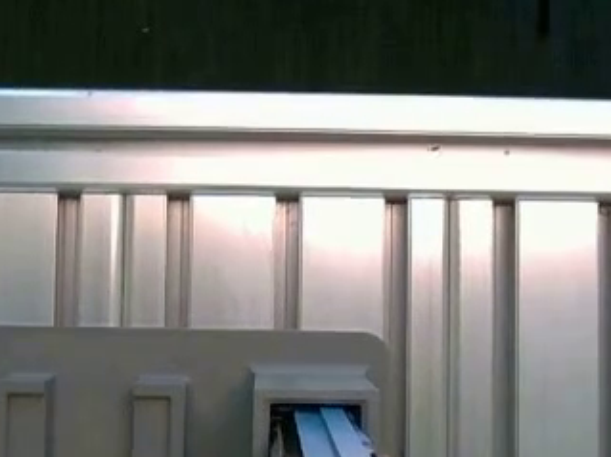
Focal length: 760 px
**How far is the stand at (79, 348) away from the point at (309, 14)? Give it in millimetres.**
918

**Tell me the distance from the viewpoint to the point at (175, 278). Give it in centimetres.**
27.4

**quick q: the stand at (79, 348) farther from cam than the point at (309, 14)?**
no

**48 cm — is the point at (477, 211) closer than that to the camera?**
yes

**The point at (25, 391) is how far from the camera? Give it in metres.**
0.252

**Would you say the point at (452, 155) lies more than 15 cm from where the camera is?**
yes

